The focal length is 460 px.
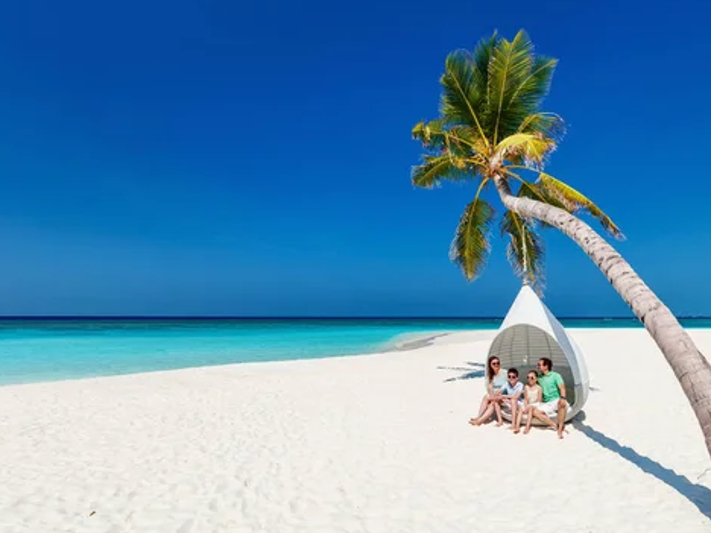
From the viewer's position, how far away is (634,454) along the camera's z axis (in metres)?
5.11

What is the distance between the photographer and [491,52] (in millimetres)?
9057

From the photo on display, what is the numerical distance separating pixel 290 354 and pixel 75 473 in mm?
17324

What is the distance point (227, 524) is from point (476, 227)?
843cm

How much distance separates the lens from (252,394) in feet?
32.8

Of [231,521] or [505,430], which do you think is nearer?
[231,521]

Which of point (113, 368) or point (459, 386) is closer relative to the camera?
point (459, 386)

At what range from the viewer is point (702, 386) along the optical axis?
3.59 metres

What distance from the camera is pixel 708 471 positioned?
440 cm

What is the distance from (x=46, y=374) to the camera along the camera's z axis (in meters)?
15.7

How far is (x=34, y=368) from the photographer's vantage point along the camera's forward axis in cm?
1717

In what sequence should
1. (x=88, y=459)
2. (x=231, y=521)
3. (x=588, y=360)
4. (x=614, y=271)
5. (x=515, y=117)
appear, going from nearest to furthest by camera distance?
(x=231, y=521) < (x=614, y=271) < (x=88, y=459) < (x=515, y=117) < (x=588, y=360)

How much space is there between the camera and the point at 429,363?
50.8 ft

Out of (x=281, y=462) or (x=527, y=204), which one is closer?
(x=281, y=462)

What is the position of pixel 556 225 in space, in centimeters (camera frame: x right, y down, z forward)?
(254, -52, 565)

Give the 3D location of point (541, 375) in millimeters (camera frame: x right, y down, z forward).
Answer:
(2800, 1637, 6736)

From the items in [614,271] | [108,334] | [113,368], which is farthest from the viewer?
[108,334]

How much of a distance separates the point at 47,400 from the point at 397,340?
25.2m

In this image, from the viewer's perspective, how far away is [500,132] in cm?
958

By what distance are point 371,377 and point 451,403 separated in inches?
156

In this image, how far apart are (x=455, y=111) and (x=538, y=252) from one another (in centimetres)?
431

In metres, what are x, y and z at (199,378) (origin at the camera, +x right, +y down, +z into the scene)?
(-3.98, 2.91, 12.39)

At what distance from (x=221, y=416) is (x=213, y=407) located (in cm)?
81
